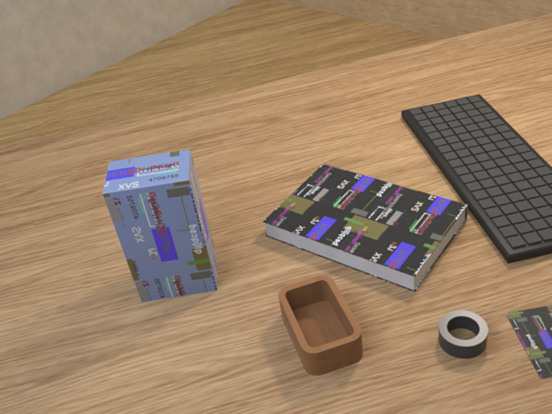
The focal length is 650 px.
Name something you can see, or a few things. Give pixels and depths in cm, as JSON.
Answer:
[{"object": "book", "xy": [368, 225], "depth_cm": 79.1}, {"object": "keyboard", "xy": [490, 172], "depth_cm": 85.5}, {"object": "tray", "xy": [321, 325], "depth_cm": 70.2}]

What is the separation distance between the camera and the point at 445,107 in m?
1.001

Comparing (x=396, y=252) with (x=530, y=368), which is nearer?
(x=530, y=368)

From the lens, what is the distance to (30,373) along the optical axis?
704mm

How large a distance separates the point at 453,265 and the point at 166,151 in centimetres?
50.0

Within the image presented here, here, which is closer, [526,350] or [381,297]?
[526,350]

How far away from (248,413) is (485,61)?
0.788 metres

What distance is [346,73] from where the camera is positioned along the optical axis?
117.1 cm

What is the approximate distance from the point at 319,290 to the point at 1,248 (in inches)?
18.06

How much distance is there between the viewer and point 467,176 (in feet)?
2.806

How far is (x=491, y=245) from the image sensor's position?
77.1cm

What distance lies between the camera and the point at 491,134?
927 millimetres

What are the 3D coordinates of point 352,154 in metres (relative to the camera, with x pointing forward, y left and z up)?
(0.962, -0.114, 0.078)

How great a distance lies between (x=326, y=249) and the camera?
780mm

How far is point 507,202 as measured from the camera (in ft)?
2.634

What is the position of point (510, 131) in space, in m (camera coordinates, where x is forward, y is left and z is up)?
(0.926, -0.334, 0.108)

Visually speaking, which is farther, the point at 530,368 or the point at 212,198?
the point at 212,198

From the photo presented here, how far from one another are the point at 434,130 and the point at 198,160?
0.358 metres
